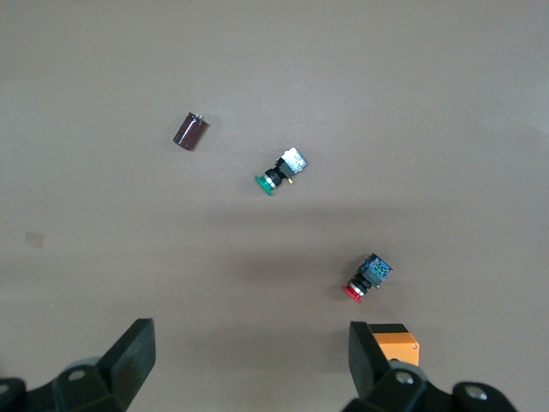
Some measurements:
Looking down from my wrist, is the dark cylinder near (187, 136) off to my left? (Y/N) Y
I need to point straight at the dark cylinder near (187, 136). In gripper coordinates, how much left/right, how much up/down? 12.0 centimeters left, then 12.6 centimeters up
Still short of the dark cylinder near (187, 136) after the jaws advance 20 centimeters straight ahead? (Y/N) Y
